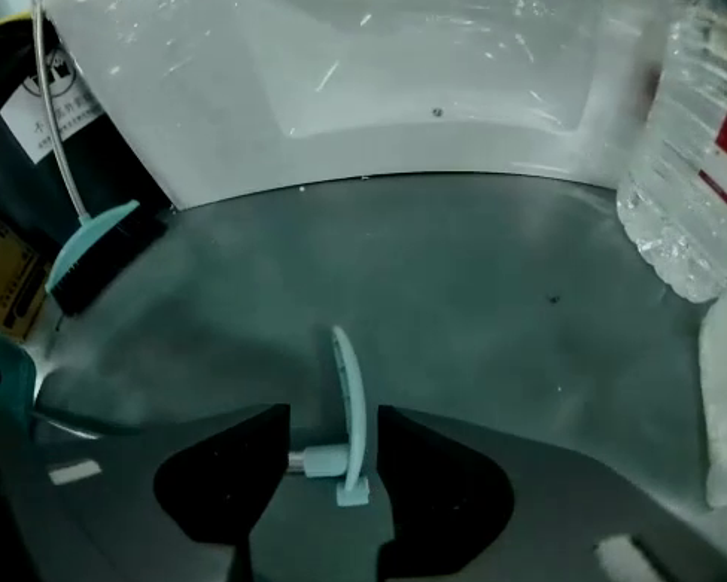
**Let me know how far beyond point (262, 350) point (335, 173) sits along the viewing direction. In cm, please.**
14.4

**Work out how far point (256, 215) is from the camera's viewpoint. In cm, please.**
32.3

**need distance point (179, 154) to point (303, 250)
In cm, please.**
29.1

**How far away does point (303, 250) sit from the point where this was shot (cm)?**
26.4

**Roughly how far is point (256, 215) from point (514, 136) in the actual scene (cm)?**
41.1

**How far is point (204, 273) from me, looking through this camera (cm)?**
26.1

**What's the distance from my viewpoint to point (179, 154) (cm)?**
26.9

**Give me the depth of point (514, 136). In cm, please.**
27.2

